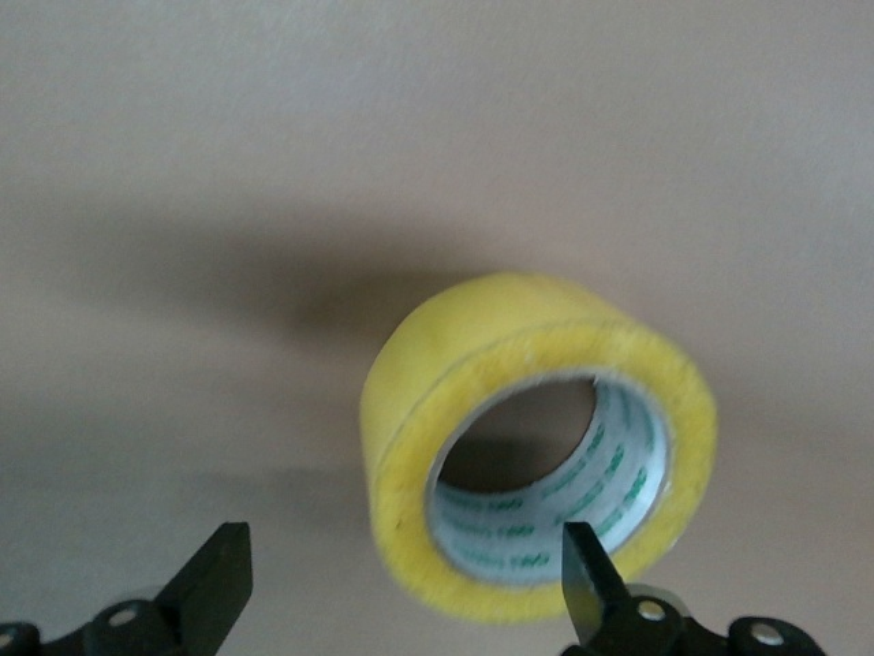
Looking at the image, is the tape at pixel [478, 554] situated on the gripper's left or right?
right
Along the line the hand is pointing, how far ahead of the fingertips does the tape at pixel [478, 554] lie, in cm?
1.0 cm
